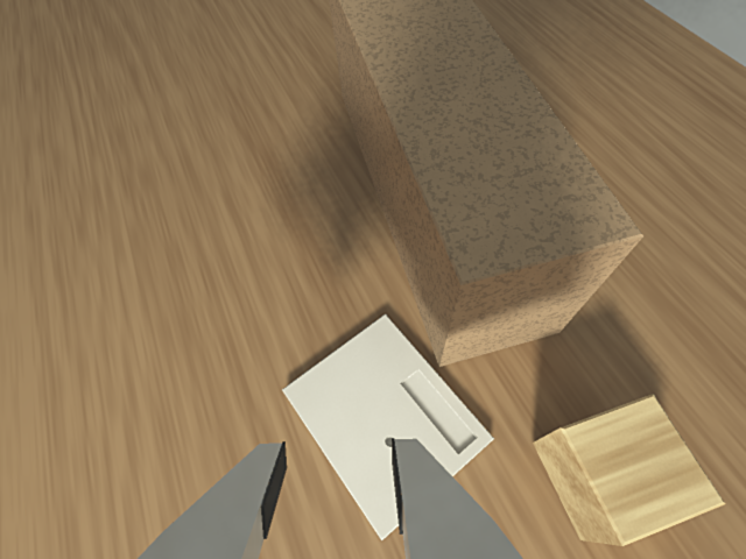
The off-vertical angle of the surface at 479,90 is 90°.
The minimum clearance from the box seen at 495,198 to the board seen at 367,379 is 0.2 in.
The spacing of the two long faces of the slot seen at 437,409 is 0.5 in.
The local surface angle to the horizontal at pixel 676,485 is 0°.
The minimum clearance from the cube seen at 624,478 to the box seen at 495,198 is 1.8 in.
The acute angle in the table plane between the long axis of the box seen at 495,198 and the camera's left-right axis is 75°.
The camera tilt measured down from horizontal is 61°.
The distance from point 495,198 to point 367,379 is 4.4 in.
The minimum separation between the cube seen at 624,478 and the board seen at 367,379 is 0.8 in.
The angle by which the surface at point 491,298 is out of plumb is 0°.
